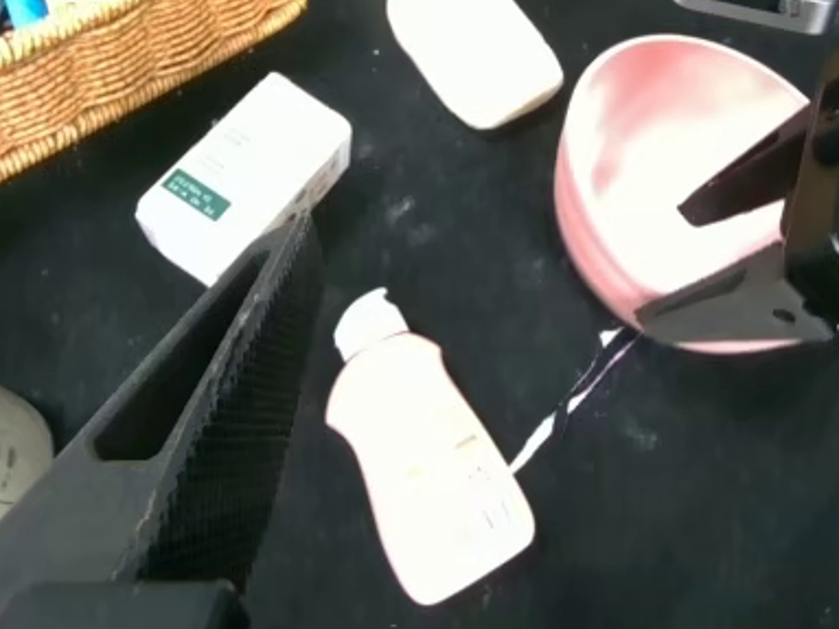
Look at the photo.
Question: Length of the bottle at (x=454, y=516) (longest side)? Report lengths in centimetres. Roughly is fine.
Answer: 11cm

Question: How wide does the hand have to open to take the bottle at (x=454, y=516)? Report lengths in centimetres. Roughly is fine.
Answer: 5cm

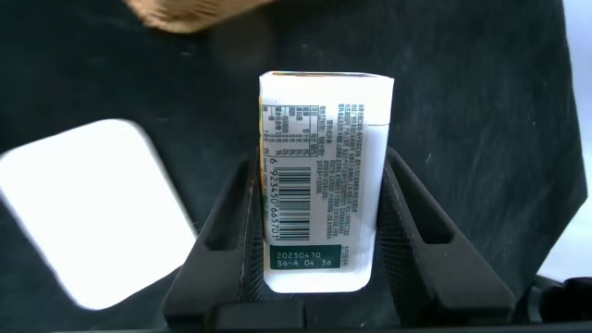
Question: How wide does the hand have to open to take the barcode? Report lengths in centimetres. Roughly is fine.
Answer: 1cm

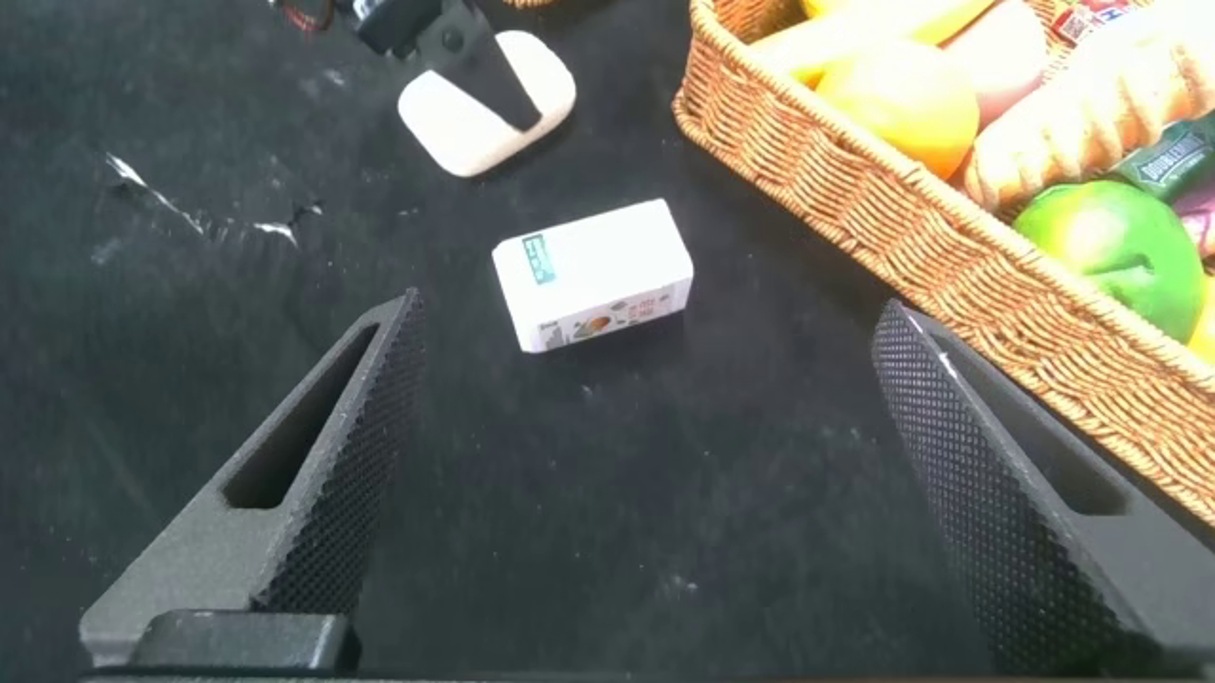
Question: How wide does the hand have to open to take the small white box at (x=593, y=274)? Report lengths in centimetres. Roughly is fine.
Answer: 5cm

